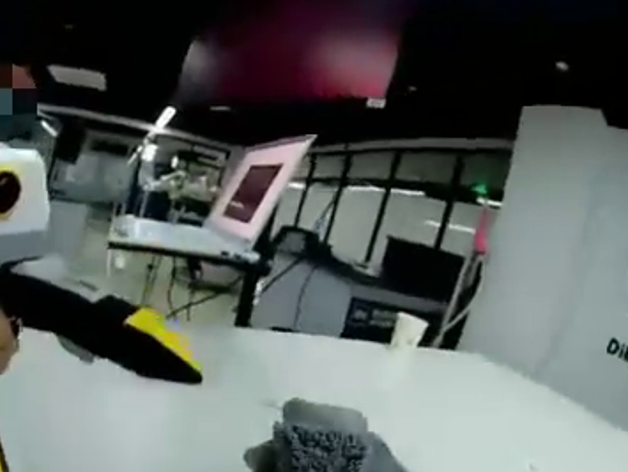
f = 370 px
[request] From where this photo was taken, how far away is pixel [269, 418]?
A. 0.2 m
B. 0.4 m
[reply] B
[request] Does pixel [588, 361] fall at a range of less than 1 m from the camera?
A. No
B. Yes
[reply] A
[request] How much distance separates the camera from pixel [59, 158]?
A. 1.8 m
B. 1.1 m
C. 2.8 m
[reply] C
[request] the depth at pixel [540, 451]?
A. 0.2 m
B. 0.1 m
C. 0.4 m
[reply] C
